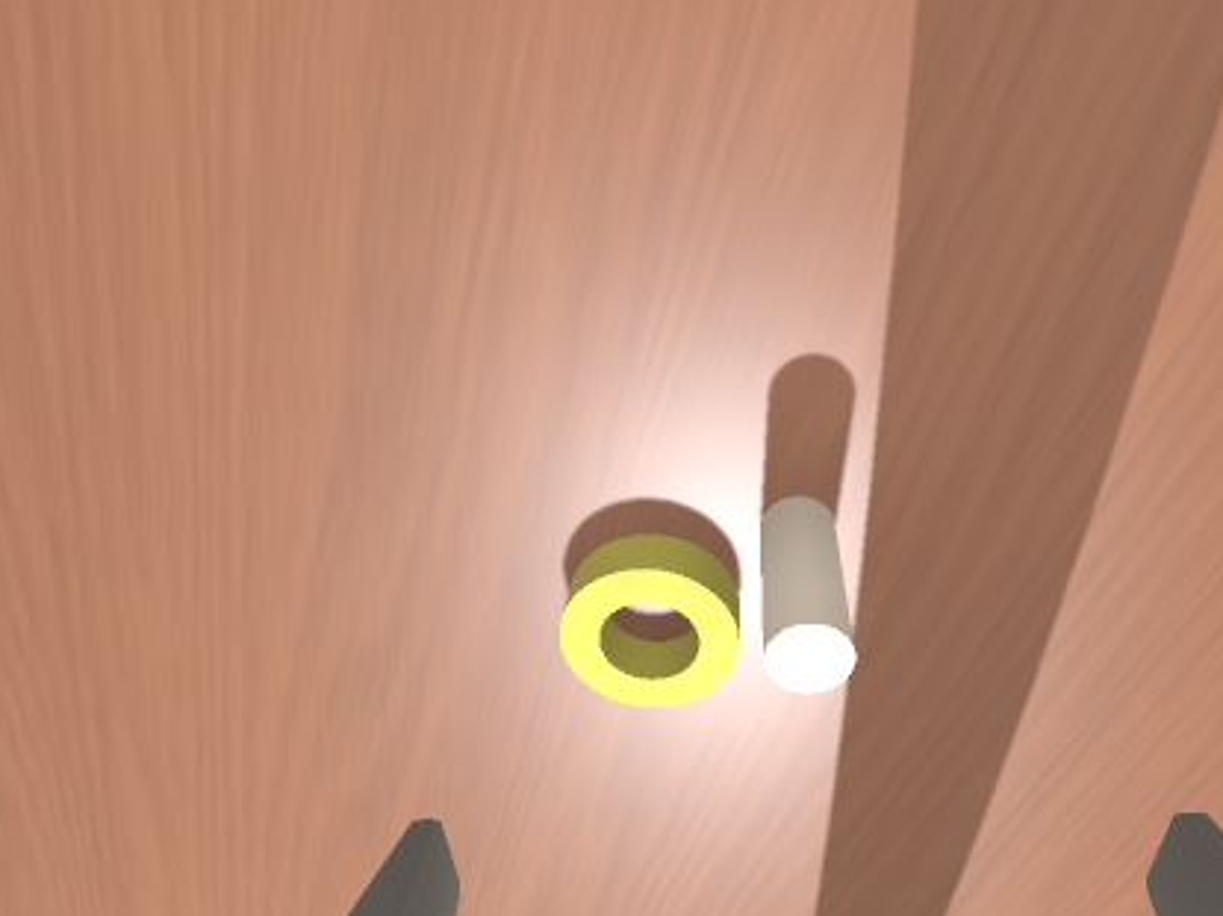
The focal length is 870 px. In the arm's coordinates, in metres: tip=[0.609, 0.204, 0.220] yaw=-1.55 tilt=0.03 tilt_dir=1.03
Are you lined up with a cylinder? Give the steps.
Cylinder: at (803, 599)
Spot straight below the gripper: (772, 383)
Offset right in the picture ≈ 0.007 m
Offset up in the picture ≈ -0.037 m
Picture right, in the arm's axes = (cos(yaw), sin(yaw)) = (cos(-1.55), sin(-1.55)) = (0.021, -1.000)
Picture up, in the arm's axes = (-sin(yaw), cos(yaw)) = (1.000, 0.021)
Move = offset right × picture right + offset up × picture up = 0.007 × (0.021, -1.000) + (-0.037) × (1.000, 0.021) = (-0.037, -0.008) m
Goal = tip + move = (0.609, 0.204) + (-0.037, -0.008) = (0.572, 0.196) m
Length of the move = √((-0.037)² + (-0.008)²) = 0.038 m
Lined up (within 0.02 m)? 0.038 ≥ 0.02, so no
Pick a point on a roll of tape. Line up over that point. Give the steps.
Roll of tape: at (635, 658)
Spot straight below the gripper: (772, 383)
Offset right in the picture ≈ -0.044 m
Offset up in the picture ≈ -0.094 m
Picture right, in the arm's axes = (cos(yaw), sin(yaw)) = (cos(-1.55), sin(-1.55)) = (0.021, -1.000)
Picture up, in the arm's axes = (-sin(yaw), cos(yaw)) = (1.000, 0.021)
Move = offset right × picture right + offset up × picture up = -0.044 × (0.021, -1.000) + (-0.094) × (1.000, 0.021) = (-0.095, 0.042) m
Goal = tip + move = (0.609, 0.204) + (-0.095, 0.042) = (0.514, 0.246) m
Length of the move = √((-0.095)² + 0.042²) = 0.104 m
Already lined up (within 0.02 m)? 0.104 ≥ 0.02, so no
